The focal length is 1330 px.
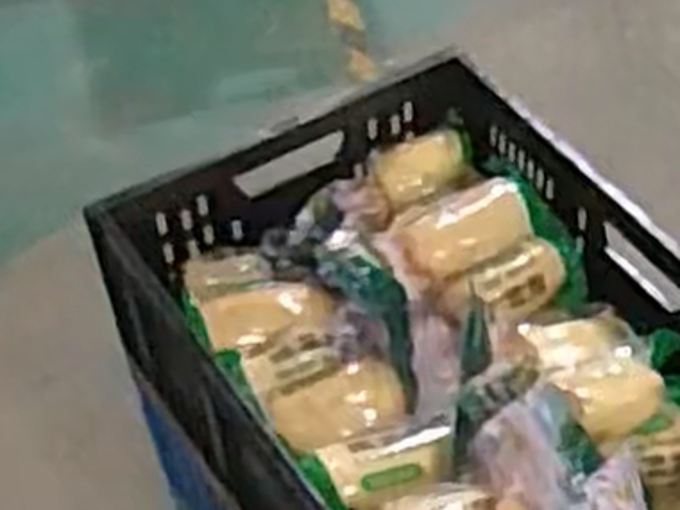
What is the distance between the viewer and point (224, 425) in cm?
111.4

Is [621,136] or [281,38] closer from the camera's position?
[621,136]

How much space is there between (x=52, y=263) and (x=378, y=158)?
0.664 meters

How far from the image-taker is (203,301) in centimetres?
119.2

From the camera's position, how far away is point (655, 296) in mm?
1125

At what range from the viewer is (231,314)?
3.901 ft

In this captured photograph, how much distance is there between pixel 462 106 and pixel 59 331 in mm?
682

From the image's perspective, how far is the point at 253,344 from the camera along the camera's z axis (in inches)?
45.24

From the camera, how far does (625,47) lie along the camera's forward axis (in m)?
1.964

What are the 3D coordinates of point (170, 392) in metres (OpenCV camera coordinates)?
(-0.141, 0.116, 1.130)

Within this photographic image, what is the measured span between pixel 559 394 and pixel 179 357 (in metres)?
0.327

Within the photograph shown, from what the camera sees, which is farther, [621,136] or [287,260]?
[621,136]

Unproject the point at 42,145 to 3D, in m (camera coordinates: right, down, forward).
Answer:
(-0.405, -0.147, 1.889)

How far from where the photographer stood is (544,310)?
1.160 m

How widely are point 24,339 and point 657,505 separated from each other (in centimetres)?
92.9

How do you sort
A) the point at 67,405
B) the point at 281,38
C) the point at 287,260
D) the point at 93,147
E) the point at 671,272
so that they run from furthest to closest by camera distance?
1. the point at 281,38
2. the point at 93,147
3. the point at 67,405
4. the point at 287,260
5. the point at 671,272

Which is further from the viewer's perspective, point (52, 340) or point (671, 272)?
point (52, 340)

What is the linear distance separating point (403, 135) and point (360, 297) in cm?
22.6

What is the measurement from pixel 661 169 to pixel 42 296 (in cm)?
86.7

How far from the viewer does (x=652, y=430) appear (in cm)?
104.2

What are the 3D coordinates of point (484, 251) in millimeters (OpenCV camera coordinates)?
(127, -3, 1173)

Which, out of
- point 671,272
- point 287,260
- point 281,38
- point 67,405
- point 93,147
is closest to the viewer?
point 671,272

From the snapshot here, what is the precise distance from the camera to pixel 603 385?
3.415 ft
